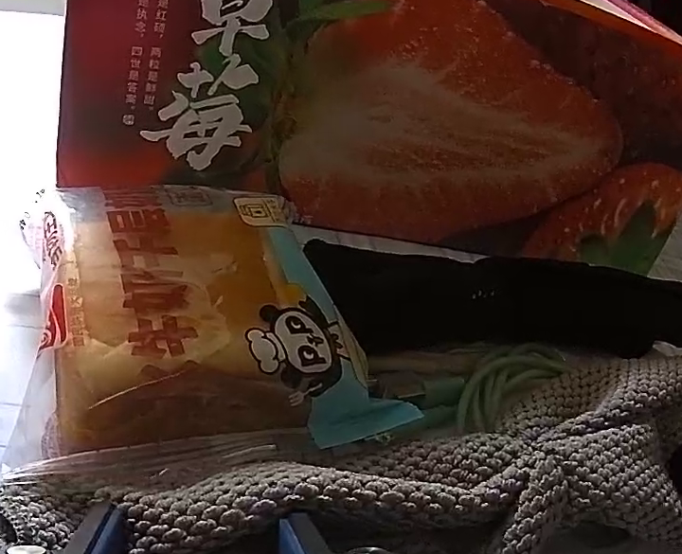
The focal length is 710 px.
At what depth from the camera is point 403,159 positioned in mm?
295

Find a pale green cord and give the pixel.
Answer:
[501, 379]

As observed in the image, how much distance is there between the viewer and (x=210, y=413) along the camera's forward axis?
0.575ft

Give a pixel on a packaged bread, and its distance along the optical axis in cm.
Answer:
(198, 331), 17.9 cm

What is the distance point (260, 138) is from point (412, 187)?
7.0 cm

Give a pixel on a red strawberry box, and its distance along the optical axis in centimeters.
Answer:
(359, 85), 27.1 centimeters

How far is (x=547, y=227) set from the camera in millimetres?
331

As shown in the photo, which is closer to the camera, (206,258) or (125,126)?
(206,258)

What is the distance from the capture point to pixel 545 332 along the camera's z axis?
266mm

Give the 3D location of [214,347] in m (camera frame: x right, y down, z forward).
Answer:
(-0.032, 0.018, 0.177)

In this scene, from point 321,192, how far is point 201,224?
97mm

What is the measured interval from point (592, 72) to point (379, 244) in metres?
0.123

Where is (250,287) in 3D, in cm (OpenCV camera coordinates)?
(-2.5, 0.3, 19.5)

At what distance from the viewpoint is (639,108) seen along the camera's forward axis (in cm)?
29.7

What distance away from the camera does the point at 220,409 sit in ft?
0.578

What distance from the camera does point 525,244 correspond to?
1.102ft

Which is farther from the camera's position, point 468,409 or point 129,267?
point 468,409

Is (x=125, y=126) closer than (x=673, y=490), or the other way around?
(x=673, y=490)

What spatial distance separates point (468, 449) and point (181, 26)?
6.85 inches

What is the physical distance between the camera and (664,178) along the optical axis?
1.063 feet

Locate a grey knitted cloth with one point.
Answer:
(397,473)
